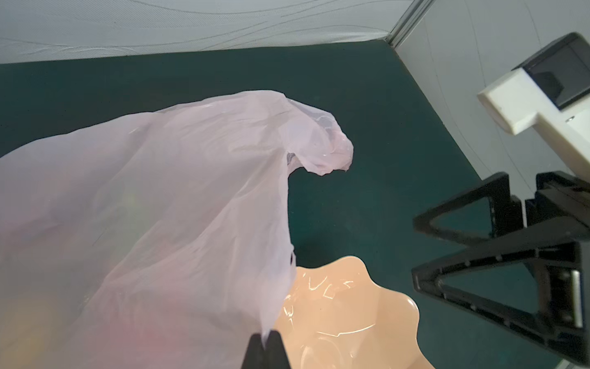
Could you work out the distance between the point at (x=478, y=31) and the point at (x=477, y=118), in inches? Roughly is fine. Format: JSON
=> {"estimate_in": 7}
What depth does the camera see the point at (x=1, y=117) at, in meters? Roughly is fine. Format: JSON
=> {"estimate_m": 0.32}
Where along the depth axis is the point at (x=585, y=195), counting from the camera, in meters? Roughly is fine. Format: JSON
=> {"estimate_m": 0.17}
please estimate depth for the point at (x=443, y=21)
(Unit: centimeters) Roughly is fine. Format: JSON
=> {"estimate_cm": 69}
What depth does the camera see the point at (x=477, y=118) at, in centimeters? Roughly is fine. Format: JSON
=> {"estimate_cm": 68}
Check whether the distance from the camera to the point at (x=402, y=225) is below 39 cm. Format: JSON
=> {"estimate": false}
